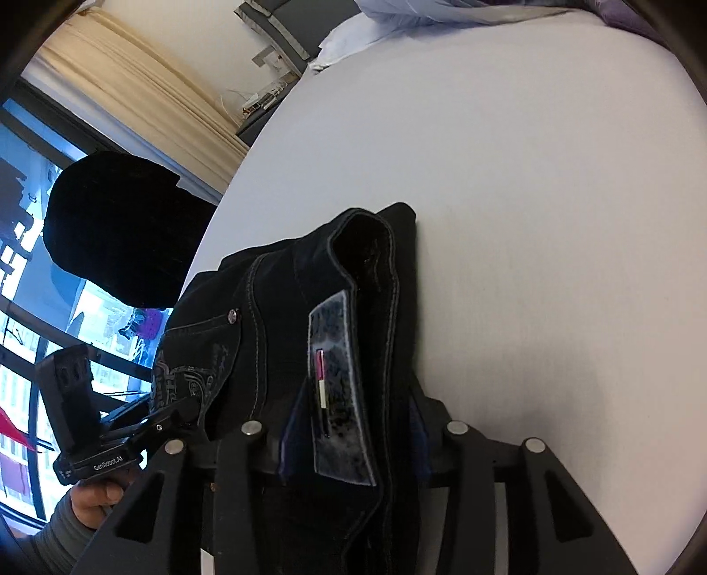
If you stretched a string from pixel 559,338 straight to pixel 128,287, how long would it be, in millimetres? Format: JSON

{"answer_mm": 1116}

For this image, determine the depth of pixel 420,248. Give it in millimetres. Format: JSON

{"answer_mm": 186}

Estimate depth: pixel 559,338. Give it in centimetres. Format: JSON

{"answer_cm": 11.4}

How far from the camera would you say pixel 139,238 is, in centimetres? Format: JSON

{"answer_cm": 73.0}

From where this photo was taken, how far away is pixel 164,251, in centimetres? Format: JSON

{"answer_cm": 79.7}

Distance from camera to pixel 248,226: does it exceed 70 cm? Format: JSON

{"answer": false}

